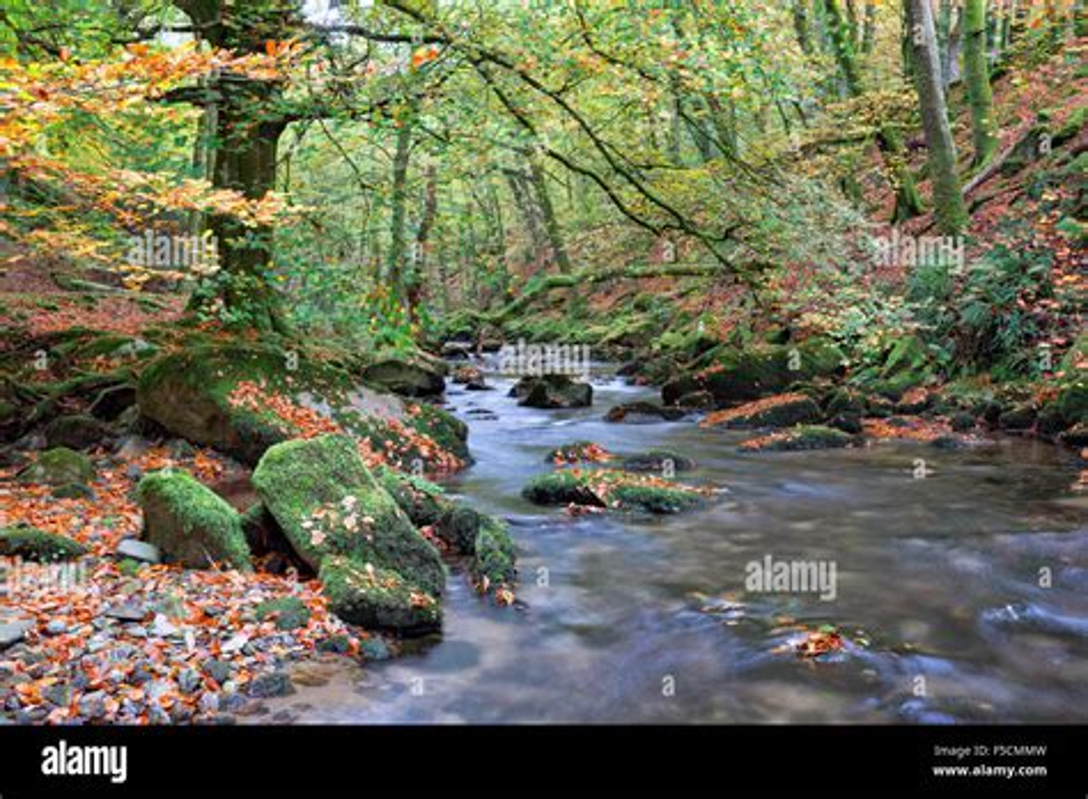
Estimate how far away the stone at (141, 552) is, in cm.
619.7
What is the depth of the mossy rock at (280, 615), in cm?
531.2
